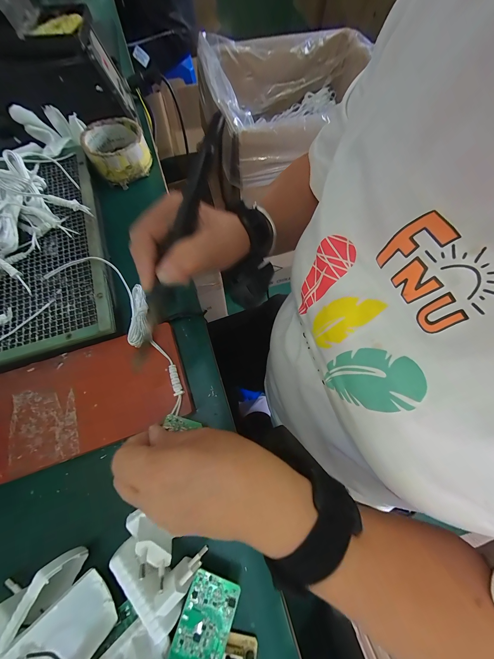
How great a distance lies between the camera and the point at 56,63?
0.990 ft

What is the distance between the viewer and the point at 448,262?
0.126 meters

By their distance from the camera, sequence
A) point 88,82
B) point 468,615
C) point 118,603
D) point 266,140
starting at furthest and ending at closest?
point 266,140 → point 88,82 → point 118,603 → point 468,615

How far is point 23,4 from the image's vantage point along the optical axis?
0.838 ft

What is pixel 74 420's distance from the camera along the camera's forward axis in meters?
0.232

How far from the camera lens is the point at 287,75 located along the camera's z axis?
757 mm

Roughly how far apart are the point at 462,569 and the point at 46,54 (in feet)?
2.027

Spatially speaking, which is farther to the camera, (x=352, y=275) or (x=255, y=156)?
(x=255, y=156)

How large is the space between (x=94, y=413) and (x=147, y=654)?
0.169 m

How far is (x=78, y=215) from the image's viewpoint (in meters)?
0.299

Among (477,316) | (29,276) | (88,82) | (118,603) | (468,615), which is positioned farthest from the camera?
(88,82)

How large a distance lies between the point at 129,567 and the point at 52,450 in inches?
4.65

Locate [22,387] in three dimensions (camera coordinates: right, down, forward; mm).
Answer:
(-218, 56, 243)

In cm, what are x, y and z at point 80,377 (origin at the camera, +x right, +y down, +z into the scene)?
(-16.4, 4.7, 24.6)

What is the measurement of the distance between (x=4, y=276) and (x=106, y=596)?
1.033 ft

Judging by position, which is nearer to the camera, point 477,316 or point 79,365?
point 477,316

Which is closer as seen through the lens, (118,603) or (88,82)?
(118,603)

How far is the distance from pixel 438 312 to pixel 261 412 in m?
0.627

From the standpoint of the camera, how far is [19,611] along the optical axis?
6.29 inches

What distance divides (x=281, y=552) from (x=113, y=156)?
439mm

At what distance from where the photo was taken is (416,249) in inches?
5.37

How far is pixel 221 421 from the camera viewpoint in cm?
24.5

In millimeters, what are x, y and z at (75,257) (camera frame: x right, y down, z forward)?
(-196, -82, 285)
